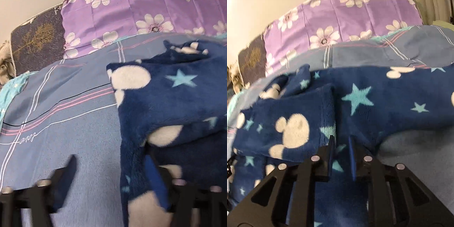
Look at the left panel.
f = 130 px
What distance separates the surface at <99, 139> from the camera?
~7.2 inches.

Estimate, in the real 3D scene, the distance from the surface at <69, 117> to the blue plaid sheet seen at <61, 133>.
~1.4 inches.

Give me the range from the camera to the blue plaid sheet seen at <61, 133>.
~8.6 inches.

